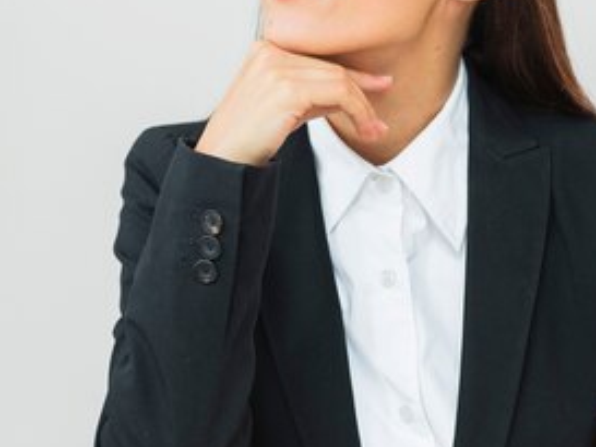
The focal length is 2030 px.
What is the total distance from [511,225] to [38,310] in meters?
1.44

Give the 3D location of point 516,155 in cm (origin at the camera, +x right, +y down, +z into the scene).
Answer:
(21, -6, 191)

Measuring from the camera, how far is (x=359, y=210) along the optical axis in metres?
1.88

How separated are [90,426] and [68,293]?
214 millimetres

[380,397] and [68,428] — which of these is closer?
[380,397]

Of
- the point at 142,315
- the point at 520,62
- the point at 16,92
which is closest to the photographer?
the point at 142,315

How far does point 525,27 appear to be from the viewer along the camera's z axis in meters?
2.00

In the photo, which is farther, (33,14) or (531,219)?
(33,14)

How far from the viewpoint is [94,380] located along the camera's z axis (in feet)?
10.6

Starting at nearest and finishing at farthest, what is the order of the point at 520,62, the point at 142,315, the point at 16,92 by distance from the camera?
the point at 142,315 < the point at 520,62 < the point at 16,92

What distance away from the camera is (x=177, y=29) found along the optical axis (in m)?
3.26

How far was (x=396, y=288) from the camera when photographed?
1.84 meters

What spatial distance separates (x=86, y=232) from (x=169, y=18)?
37 cm

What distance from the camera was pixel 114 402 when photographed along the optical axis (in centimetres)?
169

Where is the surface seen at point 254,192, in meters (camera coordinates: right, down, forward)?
(-0.04, -0.02, 1.64)

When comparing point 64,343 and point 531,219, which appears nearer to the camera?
point 531,219

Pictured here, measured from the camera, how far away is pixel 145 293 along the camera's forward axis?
1647mm

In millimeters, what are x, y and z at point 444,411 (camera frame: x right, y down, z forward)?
(131, 168, 1823)

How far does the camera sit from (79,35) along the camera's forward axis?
3171 mm

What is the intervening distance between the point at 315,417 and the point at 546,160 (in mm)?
347

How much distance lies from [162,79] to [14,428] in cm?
60

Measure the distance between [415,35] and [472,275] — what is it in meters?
0.25

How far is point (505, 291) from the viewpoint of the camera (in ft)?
5.97
